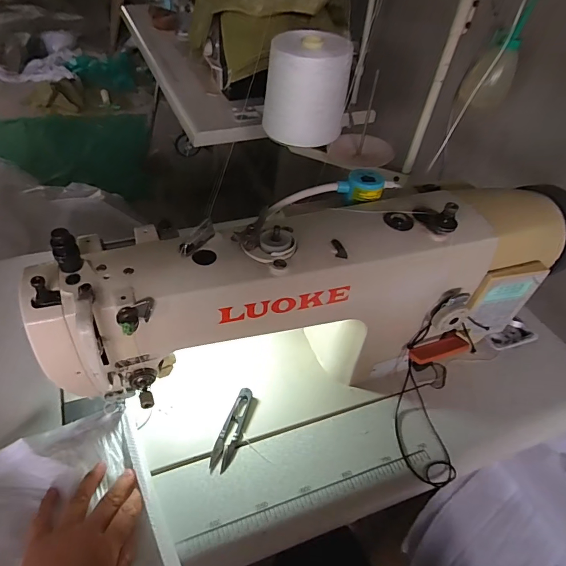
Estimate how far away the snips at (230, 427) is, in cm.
47.2
